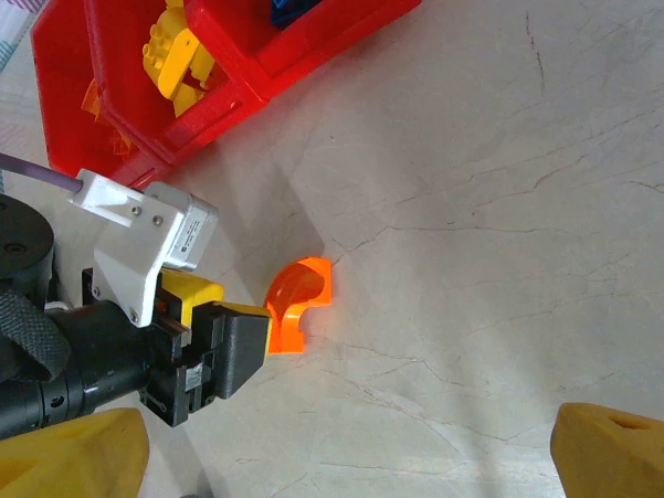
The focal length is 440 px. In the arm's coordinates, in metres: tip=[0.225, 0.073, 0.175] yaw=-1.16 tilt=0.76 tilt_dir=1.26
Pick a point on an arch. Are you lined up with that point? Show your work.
Arch: pixel (294, 300)
Spot straight below the gripper: (531, 333)
Offset right in the picture ~ -0.149 m
Offset up in the picture ~ 0.015 m
Picture right, in the arm's axes = (cos(yaw), sin(yaw)) = (cos(-1.16), sin(-1.16)) = (0.399, -0.917)
Picture up, in the arm's axes = (-sin(yaw), cos(yaw)) = (0.917, 0.399)
Move = offset right * picture right + offset up * picture up = -0.149 * (0.399, -0.917) + 0.015 * (0.917, 0.399) = (-0.046, 0.143) m
Goal = tip + move = (0.225, 0.073) + (-0.046, 0.143) = (0.179, 0.216) m
Length of the move = sqrt((-0.046)**2 + 0.143**2) = 0.150 m
Lined up (within 0.02 m)? 0.150 >= 0.02, so no
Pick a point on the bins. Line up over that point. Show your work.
Bins: pixel (231, 94)
Spot straight below the gripper: (531, 333)
Offset right in the picture ~ -0.185 m
Offset up in the picture ~ 0.159 m
Picture right, in the arm's axes = (cos(yaw), sin(yaw)) = (cos(-1.16), sin(-1.16)) = (0.399, -0.917)
Picture up, in the arm's axes = (-sin(yaw), cos(yaw)) = (0.917, 0.399)
Move = offset right * picture right + offset up * picture up = -0.185 * (0.399, -0.917) + 0.159 * (0.917, 0.399) = (0.072, 0.233) m
Goal = tip + move = (0.225, 0.073) + (0.072, 0.233) = (0.297, 0.306) m
Length of the move = sqrt(0.072**2 + 0.233**2) = 0.244 m
Lined up before the move (within 0.02 m)? 0.244 >= 0.02, so no
